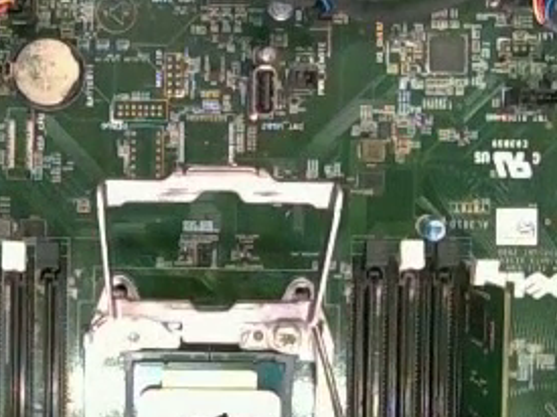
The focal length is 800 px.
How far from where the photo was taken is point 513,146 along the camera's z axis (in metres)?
0.258

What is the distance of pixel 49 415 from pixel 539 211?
0.165 metres

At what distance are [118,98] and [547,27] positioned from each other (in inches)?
5.35

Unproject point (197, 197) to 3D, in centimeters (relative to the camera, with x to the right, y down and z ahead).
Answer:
(-2.5, -0.4, 24.8)

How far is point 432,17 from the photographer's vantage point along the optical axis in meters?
0.253

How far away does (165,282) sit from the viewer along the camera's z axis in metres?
0.249

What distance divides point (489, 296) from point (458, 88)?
0.214 ft

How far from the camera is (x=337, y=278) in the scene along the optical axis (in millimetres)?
255

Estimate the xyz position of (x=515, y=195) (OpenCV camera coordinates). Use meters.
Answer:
(0.073, -0.005, 0.260)

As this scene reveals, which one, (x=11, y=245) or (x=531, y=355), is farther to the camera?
(x=531, y=355)

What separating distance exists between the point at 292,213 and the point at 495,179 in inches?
2.54

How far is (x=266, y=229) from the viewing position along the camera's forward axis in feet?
0.824

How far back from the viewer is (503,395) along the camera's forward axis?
22.8cm

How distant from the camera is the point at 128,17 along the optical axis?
242 mm

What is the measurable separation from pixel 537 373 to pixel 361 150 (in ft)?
0.293

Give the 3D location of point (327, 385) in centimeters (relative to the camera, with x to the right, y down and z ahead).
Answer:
(1.4, 5.4, 25.5)

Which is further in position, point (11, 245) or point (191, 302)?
point (191, 302)

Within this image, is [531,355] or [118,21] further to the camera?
[531,355]

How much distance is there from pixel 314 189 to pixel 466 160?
4.9 centimetres

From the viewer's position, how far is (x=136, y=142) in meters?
0.245

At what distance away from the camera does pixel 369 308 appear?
9.99 inches
